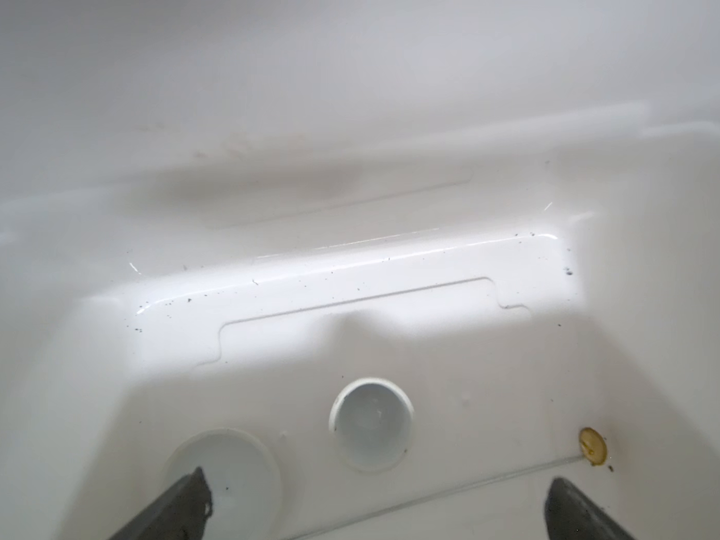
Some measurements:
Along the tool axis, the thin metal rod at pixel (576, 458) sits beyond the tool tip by 9 cm.
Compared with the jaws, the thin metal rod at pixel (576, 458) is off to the right.
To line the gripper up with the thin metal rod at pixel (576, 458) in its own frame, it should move 13 cm to the right and 9 cm down.
